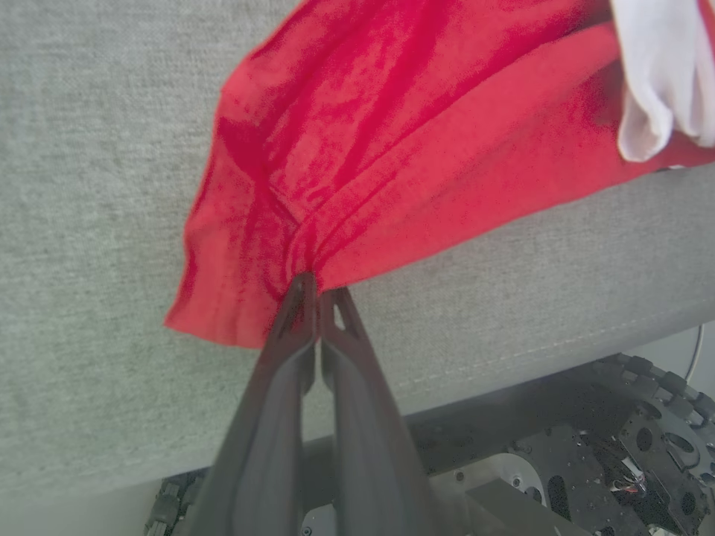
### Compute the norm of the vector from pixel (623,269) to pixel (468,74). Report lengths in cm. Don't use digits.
twelve centimetres

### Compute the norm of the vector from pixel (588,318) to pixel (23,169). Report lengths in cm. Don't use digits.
twenty-two centimetres

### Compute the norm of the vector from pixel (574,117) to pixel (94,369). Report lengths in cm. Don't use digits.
nineteen centimetres

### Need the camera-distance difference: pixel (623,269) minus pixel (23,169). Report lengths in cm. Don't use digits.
eight centimetres

